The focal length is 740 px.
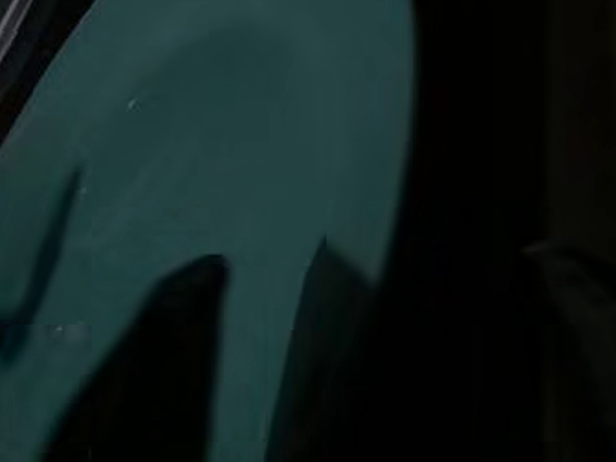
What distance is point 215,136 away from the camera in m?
0.205

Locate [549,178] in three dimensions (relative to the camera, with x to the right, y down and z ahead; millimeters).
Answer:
(43, -9, 132)

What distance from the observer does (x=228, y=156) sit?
19.6cm

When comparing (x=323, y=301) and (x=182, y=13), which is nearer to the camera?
(x=323, y=301)

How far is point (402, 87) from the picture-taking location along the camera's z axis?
0.131 metres

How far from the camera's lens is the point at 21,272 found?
264 mm

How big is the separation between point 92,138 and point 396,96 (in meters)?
0.168

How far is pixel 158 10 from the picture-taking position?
24.7 centimetres

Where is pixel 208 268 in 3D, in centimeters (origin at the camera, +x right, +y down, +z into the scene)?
(-1.4, 0.5, 10.5)

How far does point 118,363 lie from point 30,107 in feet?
0.768

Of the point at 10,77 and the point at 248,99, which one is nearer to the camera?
the point at 248,99

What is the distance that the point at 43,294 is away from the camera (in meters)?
0.250

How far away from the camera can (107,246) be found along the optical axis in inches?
9.16

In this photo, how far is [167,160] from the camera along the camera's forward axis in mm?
223

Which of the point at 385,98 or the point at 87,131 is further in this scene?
the point at 87,131

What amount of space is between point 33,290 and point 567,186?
18.9 cm

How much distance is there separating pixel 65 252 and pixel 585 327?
0.669 ft

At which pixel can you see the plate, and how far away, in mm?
(215, 107), 212 mm
